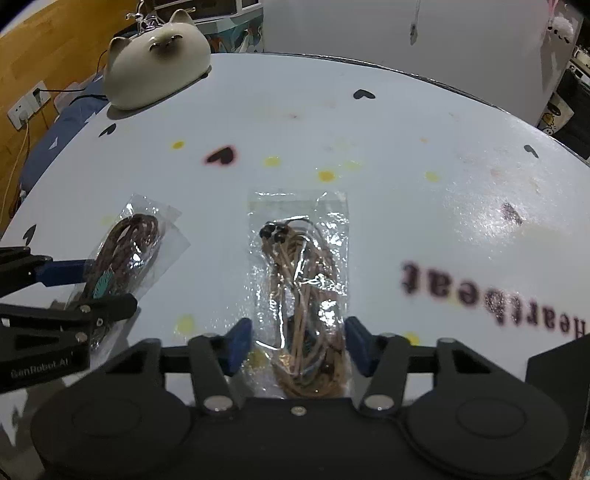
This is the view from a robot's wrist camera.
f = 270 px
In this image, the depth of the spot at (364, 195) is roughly 22.1 cm.
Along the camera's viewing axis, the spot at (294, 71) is 34.0 cm out.
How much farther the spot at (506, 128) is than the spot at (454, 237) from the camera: 9.0 cm.
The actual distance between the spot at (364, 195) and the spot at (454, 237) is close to 8.4 cm.
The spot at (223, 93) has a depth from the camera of 31.3 cm.
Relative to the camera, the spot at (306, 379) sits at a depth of 13.9 cm.
